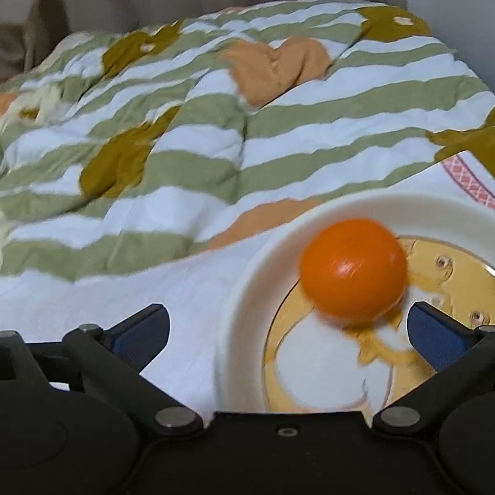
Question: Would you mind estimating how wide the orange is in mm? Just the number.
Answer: 55

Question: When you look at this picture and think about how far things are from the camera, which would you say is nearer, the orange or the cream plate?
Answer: orange

